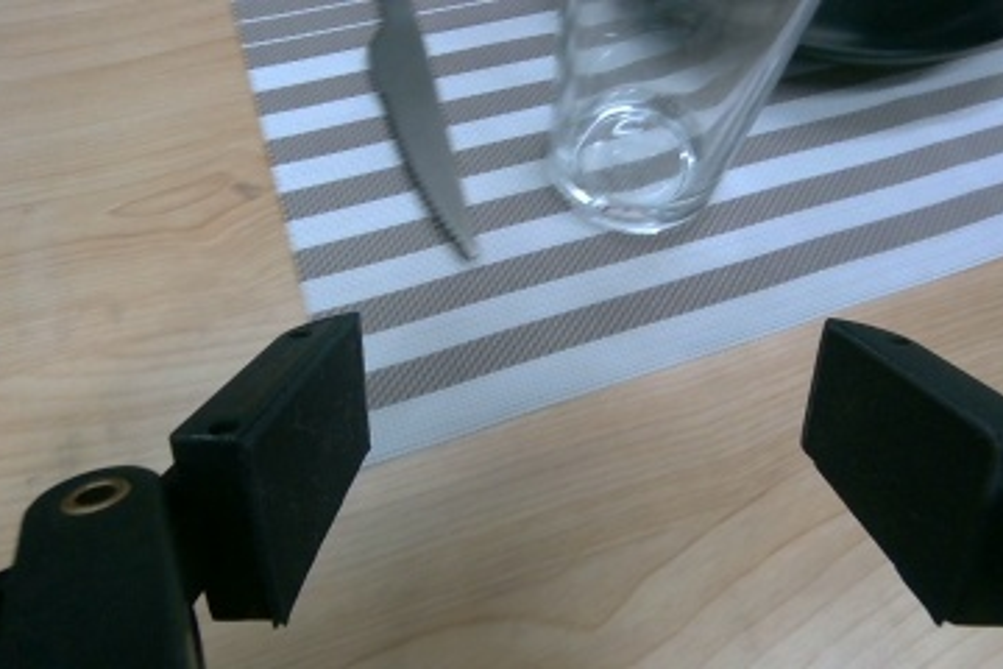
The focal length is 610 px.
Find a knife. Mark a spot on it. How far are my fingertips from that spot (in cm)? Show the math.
Where the fingertips would meet: pixel (583, 375), depth ≈ 11.4 cm
Knife: pixel (422, 132), depth ≈ 20.2 cm
Forward = object depth − fingertip depth = 20.2 − 11.4 = 8.8 cm
Right of the fingertips ≈ -4.6 cm
Down from the fingertips ≈ -7.5 cm
Distance = √(forward² + right² + down²) = √(8.8² + (-4.6)² + (-7.5)²) = 12.4 cm
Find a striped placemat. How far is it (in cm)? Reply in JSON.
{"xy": [778, 263], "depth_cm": 19.2}
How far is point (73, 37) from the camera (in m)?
0.214
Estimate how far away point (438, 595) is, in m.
0.148
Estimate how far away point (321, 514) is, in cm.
8.4
